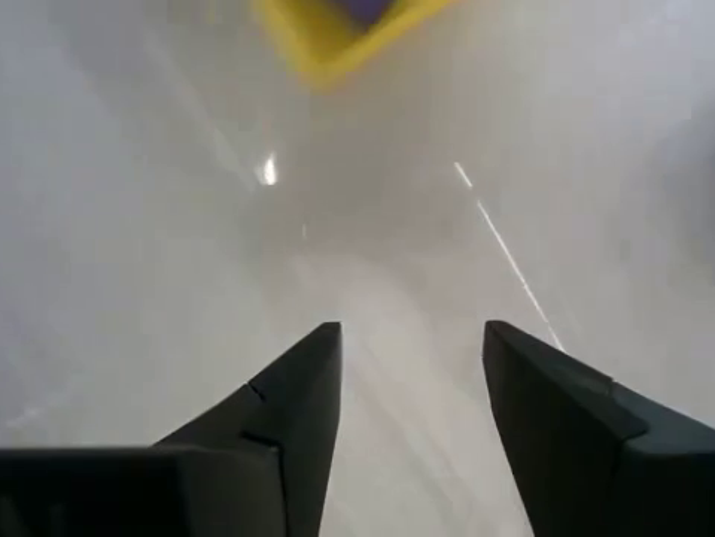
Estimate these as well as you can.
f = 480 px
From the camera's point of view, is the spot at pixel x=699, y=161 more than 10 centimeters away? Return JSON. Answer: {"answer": true}
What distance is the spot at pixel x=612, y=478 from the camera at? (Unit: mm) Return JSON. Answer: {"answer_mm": 61}
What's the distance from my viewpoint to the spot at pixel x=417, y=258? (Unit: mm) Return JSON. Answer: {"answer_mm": 246}
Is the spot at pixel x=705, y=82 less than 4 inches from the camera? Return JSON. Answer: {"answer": false}
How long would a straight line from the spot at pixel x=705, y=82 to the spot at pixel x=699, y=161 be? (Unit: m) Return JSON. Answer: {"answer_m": 0.038}
